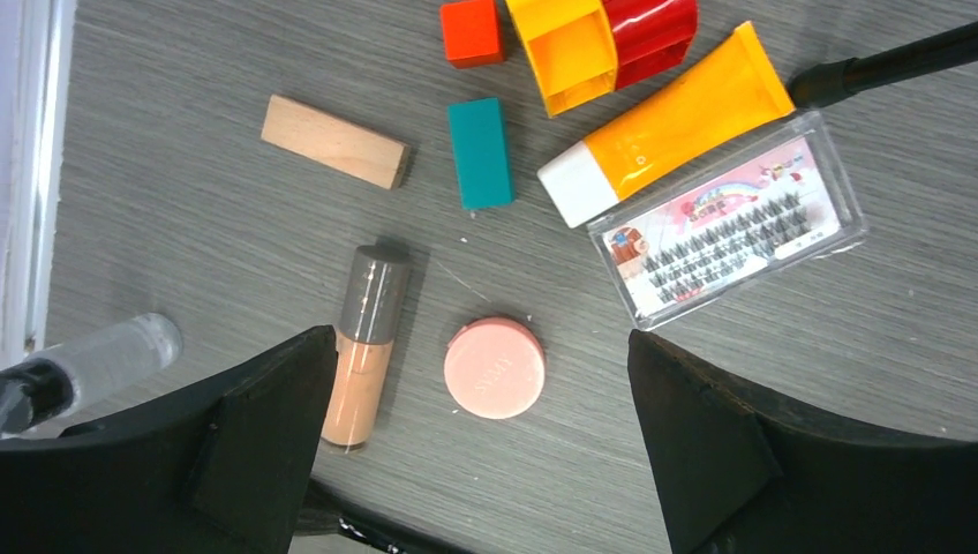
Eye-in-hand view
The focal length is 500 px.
Question: In the camera image, the wooden block seen at (x=336, y=141) is absent from which side of the pink round compact: left or right?
Answer: right

Question: Placing cropped thumbnails of the tan tube seen at (x=362, y=344) and the orange tube seen at (x=669, y=122) side by side in their original left-to-right order, which would be at the left end, the orange tube seen at (x=669, y=122) or the tan tube seen at (x=362, y=344)?
Answer: the tan tube

Question: Rejecting the object shown higher in the frame, which of the orange tube seen at (x=669, y=122) or the pink round compact would be chosen?
Answer: the pink round compact

Question: Suppose the teal block seen at (x=481, y=151) stays put and the orange tube seen at (x=669, y=122) is blown away from it. Would the orange tube seen at (x=669, y=122) drift to the right in the photo?
Answer: yes

Question: To give the wooden block seen at (x=336, y=141) more sideways clearance from the pink round compact, which way should the wooden block seen at (x=336, y=141) be slid in the image, left or right?
Answer: left

